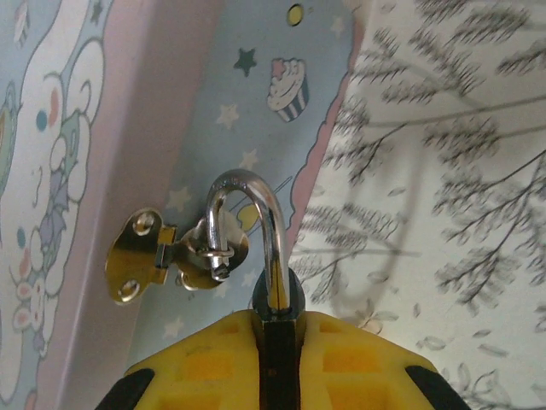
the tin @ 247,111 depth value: 0.090m
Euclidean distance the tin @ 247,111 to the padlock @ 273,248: 0.038m
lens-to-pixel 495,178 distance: 0.087m
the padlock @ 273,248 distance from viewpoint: 0.082m
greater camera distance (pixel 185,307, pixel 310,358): Pixel 185,307
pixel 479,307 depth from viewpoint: 0.088m
